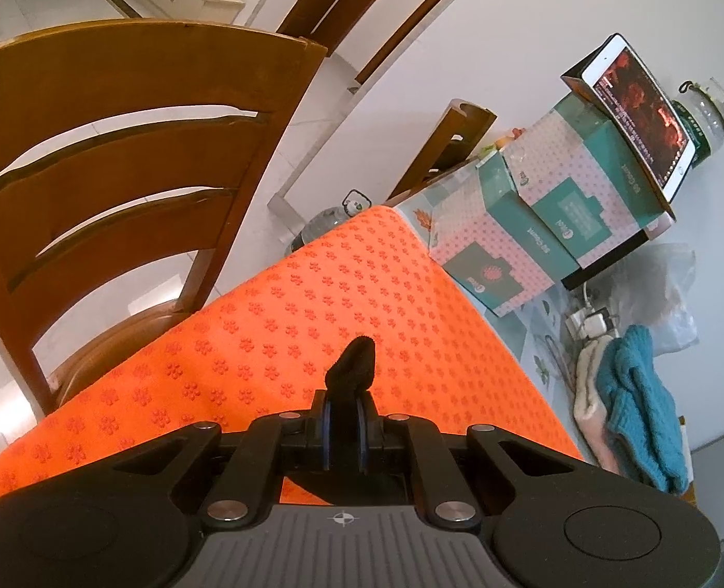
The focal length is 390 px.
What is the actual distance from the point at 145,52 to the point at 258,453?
343 millimetres

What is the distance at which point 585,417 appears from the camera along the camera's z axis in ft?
1.86

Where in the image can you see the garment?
(351, 365)

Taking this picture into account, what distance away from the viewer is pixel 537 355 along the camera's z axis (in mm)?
609

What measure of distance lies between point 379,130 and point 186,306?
90.4cm

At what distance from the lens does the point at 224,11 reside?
6.165 ft

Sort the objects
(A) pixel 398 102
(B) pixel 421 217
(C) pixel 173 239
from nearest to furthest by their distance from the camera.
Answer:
(C) pixel 173 239, (B) pixel 421 217, (A) pixel 398 102

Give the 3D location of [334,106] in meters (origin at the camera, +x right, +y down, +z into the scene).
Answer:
(-0.176, -1.303, 2.476)

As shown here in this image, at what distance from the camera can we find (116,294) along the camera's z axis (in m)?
0.97

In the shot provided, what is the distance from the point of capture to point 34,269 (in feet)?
0.91

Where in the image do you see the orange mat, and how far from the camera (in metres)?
(271, 339), 0.295 metres

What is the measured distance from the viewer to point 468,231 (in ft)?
1.59

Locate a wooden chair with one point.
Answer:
(105, 153)

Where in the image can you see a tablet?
(644, 117)

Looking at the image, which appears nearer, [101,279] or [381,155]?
[101,279]

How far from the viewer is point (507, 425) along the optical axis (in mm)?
446

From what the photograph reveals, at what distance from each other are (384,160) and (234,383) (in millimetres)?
1170

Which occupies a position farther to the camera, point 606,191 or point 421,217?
point 421,217

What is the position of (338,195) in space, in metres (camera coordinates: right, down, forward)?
(-0.086, -0.370, 1.423)

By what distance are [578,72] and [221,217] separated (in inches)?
20.20

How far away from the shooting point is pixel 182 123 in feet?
1.20
